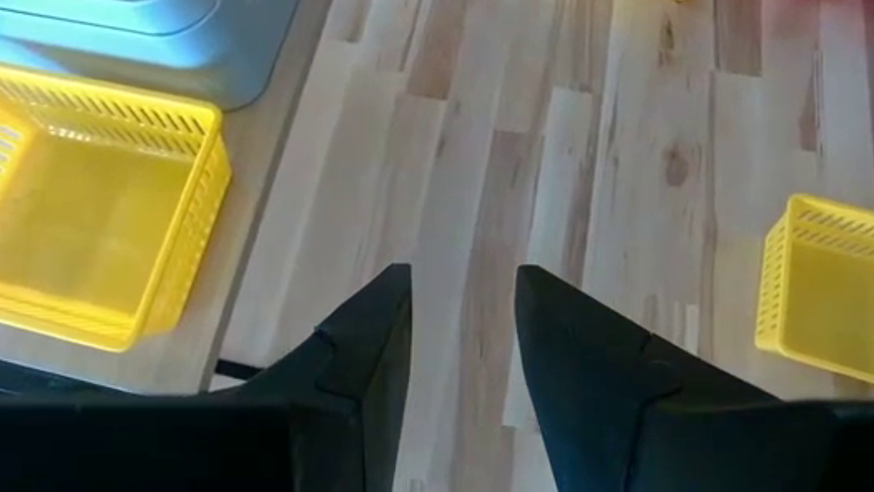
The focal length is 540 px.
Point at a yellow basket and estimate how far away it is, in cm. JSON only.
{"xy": [60, 173], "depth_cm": 29.9}
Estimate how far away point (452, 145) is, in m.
0.460
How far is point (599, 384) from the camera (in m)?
0.070
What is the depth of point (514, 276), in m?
0.421
